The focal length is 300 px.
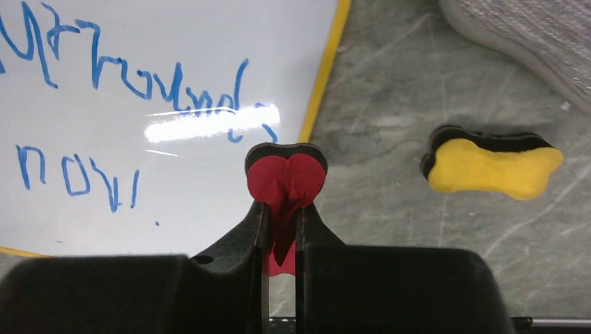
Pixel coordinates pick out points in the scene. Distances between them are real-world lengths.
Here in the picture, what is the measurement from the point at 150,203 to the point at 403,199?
0.18 m

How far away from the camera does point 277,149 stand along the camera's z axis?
131mm

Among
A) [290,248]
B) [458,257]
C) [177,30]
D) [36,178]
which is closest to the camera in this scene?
[458,257]

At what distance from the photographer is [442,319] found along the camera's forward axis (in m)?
0.03

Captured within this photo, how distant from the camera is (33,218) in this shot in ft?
0.78

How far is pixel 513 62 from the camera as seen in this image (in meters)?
0.16

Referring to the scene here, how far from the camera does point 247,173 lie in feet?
0.42

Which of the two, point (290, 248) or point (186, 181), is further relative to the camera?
point (186, 181)

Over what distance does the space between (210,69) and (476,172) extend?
6.51 inches

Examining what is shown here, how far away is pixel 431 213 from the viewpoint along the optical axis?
0.721 feet

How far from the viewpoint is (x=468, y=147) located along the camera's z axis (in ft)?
0.56

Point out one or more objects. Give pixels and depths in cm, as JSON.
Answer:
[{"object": "board", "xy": [188, 167], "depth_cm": 20.4}, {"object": "red heart-shaped eraser", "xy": [286, 174], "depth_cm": 12.7}]

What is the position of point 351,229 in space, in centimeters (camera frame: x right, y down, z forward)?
(3.9, 4.9, 23.2)

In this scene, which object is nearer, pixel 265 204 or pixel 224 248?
pixel 224 248

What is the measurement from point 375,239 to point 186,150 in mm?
154

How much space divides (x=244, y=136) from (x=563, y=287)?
11.59 inches

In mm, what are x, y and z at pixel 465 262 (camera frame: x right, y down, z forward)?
(18, 11, 33)

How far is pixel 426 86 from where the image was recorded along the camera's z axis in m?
0.17
